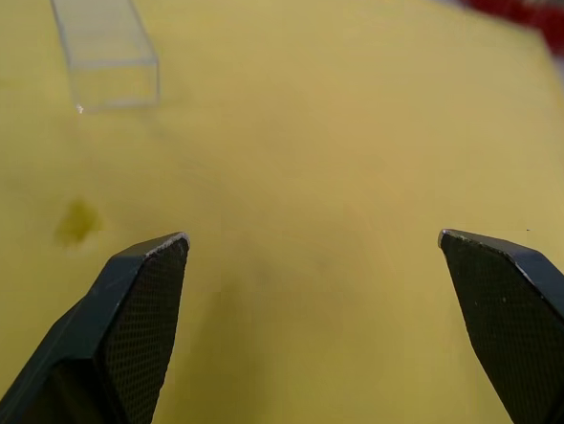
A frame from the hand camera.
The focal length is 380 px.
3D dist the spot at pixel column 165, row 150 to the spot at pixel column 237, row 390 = 9.3 centimetres
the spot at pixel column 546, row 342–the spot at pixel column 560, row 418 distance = 1.2 centimetres
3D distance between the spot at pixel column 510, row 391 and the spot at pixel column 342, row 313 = 5.4 centimetres
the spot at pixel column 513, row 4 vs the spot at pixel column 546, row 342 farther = the spot at pixel column 513, row 4
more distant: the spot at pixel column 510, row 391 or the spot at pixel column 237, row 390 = the spot at pixel column 237, row 390
